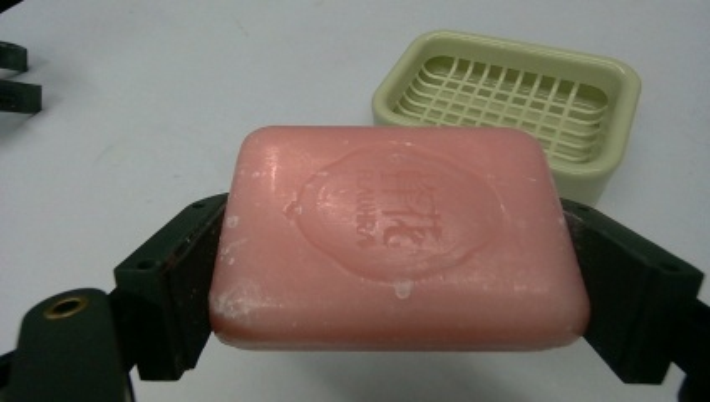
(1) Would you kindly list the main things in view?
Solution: Pink soap bar, pale green soap dish, dark gripper jaws, white surface
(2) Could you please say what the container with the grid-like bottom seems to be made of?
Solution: Plastic
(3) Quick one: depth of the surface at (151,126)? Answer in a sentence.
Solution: It's about 0.268m away.
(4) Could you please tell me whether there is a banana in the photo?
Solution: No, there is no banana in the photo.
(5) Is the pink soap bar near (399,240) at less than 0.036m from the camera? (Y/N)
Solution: N
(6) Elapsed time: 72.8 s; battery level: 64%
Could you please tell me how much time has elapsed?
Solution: The elapsed time is 72.8 s.
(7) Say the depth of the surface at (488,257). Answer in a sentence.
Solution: It's 0.071m away.
